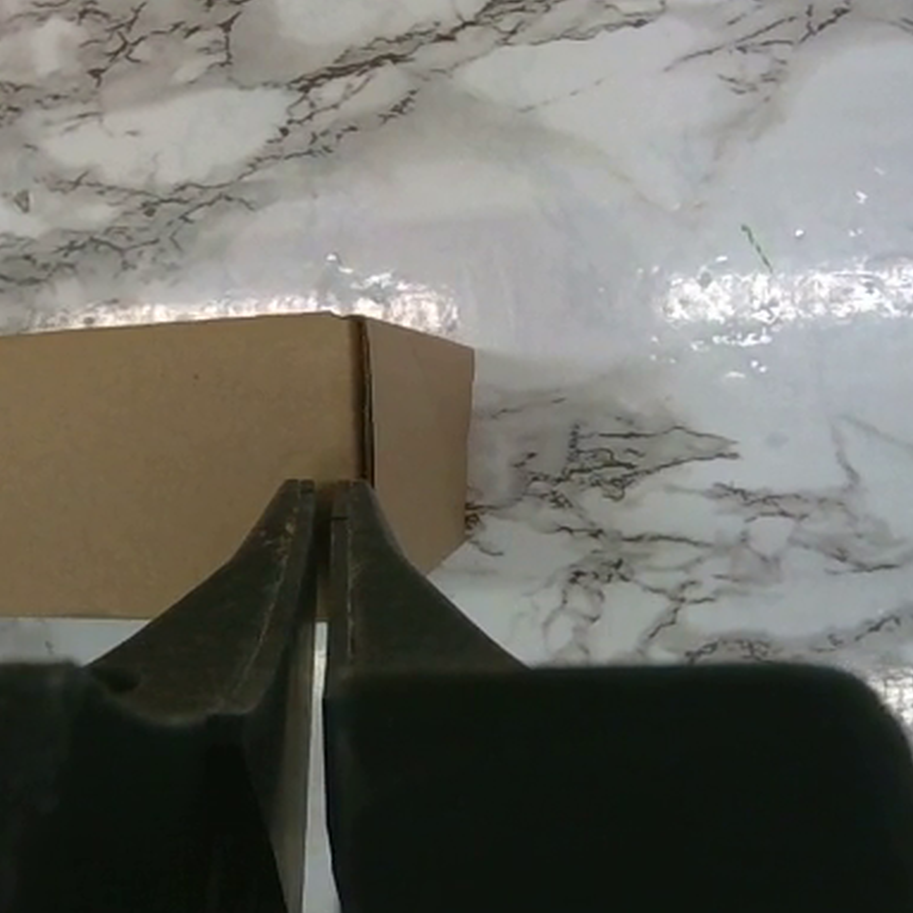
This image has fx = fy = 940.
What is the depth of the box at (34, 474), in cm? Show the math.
True size: about 4.9 cm
Opposite edges: (24, 337), (46, 615)
Size in the image = sqrt((46 - 24)^2 + (615 - 337)^2) = 279 px
Distance = focal length * true size / size in the image = 940 * 4.9 / 279 = 16.5 cm
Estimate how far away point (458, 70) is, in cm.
24.1
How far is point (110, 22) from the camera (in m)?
0.268
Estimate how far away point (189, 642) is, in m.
0.085
